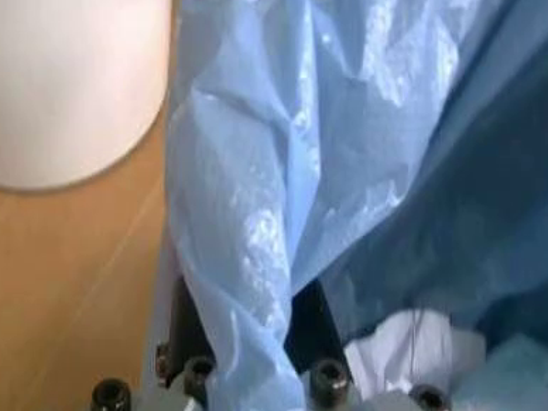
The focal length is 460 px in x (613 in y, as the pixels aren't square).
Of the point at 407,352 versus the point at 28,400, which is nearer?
the point at 407,352

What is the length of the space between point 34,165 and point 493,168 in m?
0.469

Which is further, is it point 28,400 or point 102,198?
point 102,198

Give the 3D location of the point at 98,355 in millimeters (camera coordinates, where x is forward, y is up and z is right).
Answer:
(461, -120, -188)

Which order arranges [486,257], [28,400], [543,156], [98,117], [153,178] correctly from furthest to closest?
[153,178] → [98,117] → [28,400] → [486,257] → [543,156]

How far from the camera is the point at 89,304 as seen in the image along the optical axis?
48.4cm

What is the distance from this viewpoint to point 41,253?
0.496m

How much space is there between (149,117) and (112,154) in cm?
6.5

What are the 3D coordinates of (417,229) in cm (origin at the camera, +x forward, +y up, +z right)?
(23.6, -0.9, 6.9)

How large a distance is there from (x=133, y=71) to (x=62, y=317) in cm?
22.2

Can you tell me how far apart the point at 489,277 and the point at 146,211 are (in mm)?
415

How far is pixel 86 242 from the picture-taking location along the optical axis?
51.7cm

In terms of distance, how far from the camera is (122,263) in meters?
0.517

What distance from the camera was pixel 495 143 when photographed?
0.204m

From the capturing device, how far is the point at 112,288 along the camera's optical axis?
49.9 cm

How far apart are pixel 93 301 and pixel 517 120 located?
426 mm

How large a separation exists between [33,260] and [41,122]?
120mm

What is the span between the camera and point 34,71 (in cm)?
42.8

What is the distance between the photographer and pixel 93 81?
0.472 meters

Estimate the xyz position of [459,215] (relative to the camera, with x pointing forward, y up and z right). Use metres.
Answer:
(0.227, -0.004, 0.084)

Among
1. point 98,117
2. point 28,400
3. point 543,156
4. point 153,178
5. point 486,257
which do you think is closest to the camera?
point 543,156

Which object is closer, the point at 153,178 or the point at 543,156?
the point at 543,156

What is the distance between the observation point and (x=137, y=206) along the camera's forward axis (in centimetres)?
55.6
